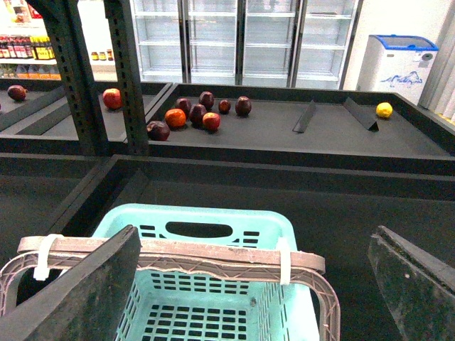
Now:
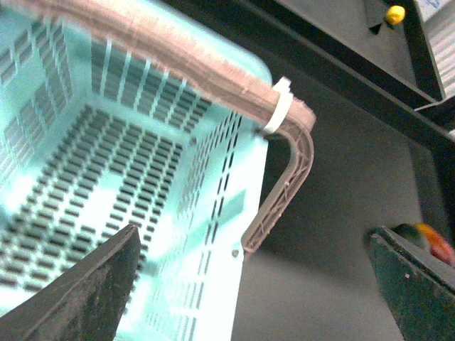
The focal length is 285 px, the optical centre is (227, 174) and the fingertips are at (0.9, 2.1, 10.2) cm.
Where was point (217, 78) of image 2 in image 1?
[227, 263]
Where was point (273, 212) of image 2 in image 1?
out of view
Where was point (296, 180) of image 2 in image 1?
[333, 318]
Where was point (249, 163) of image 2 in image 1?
[299, 311]
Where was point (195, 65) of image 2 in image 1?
[207, 262]
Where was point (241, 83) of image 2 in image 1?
[246, 259]
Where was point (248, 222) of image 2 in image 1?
out of view
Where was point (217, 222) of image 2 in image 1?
out of view
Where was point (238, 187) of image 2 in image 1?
[298, 340]
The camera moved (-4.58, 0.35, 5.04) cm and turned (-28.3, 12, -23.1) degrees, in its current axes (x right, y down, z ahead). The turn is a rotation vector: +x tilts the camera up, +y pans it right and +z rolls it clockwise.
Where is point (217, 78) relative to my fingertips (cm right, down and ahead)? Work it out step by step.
Match in image 1: (227, 263)
Lens distortion: small
Without the rotation = (227, 263) rotated by (28.3, -12, 23.1) degrees = (161, 103)
Parallax in x = 161 − 217 = -56 px
Pixels from centre = 161 − 227 = -66 px
Depth = (focal length × move right − pixels from centre × move ahead) ÷ parallax = (285 × (-4.58) − (-66) × 5.04) ÷ (-56) = (-1305.3 − (-332.64)) ÷ (-56) = -972.66 ÷ (-56) = 17.4 cm
Right of the camera = (x − centre x) × depth ÷ focal length = (217 − 227) × 17.4 ÷ 285 = -0.6 cm
Down from the camera = (y − centre y) × depth ÷ focal length = (78 − 174) × 17.4 ÷ 285 = -5.9 cm
Offset = (right, down, depth) − fingertips = (-0.6, -5.9, 17.4) − (0.9, 2.1, 10.2) = (-1.5, -8.0, 7.2) cm
Would the fingertips close on that exact spot? no
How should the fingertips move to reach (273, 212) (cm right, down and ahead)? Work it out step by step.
Match in image 1: out of view, so can't triangulate
Depth ≈ 22.5 cm
Right of the camera = (x − centre x) × depth ÷ focal length = (273 − 227) × 22.5 ÷ 285 = 3.6 cm
Down from the camera = (y − centre y) × depth ÷ focal length = (212 − 174) × 22.5 ÷ 285 = 3.0 cm
Offset = (right, down, depth) − fingertips = (3.6, 3.0, 22.5) − (0.9, 2.1, 10.2) = (2.7, 0.9, 12.3) cm
Would the fingertips close on that exact spot? no
